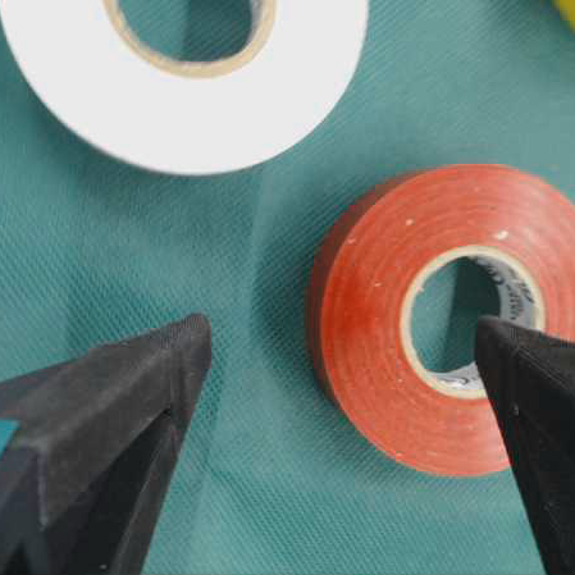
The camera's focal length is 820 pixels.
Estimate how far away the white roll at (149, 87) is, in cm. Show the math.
Actual size ≈ 6.5 cm
Edge pixels: (32, 87), (345, 87)
Size in the image = 345 - 32 = 313 px
Distance = focal length * actual size / size in the image = 820 * 6.5 / 313 = 17.0 cm
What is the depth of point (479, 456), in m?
0.20
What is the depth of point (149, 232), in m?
0.19
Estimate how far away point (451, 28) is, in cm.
20.2
